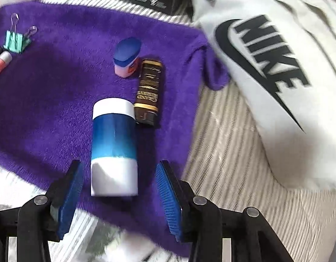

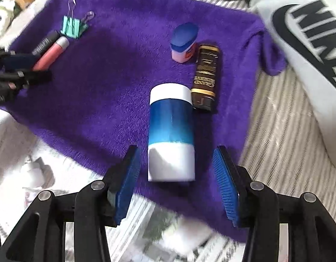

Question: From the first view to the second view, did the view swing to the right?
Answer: no

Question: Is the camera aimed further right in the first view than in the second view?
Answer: yes

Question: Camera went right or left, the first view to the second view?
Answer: left

